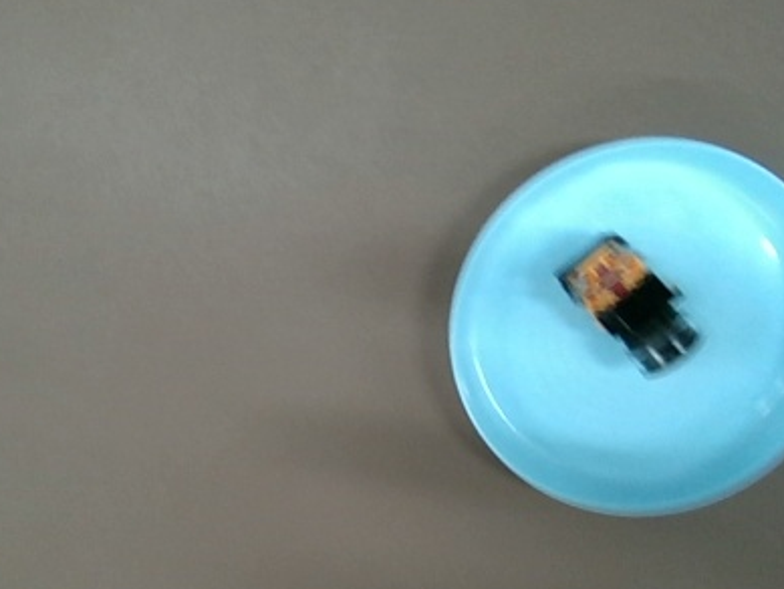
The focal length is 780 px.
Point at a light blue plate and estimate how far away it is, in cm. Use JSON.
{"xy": [617, 440], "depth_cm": 41.0}
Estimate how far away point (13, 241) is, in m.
0.437
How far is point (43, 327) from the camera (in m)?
0.445
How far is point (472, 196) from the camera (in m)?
0.399
